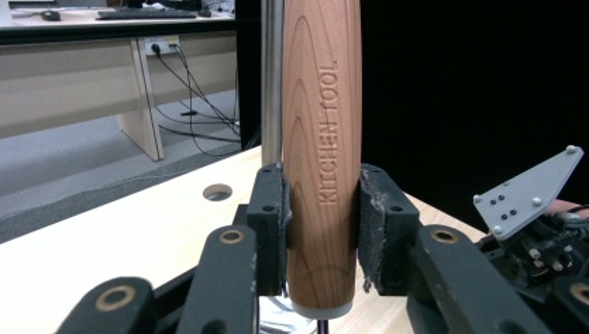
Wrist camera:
(1) How far away from the viewer does the point at column 227, row 66 sit, in feet? Just the number.
Solution: 5.9
(2) Would you say the point at column 430, row 279 or the point at column 240, row 31 is farther from the camera?
Solution: point at column 240, row 31
(3) The point at column 113, row 37 vs the point at column 93, row 109: is the first one nearer the camera? True or false?
Solution: True
(4) Tell me how far into the scene the point at column 117, row 89 sits, measured from the camera. (in feet) Just the number.
Solution: 4.9
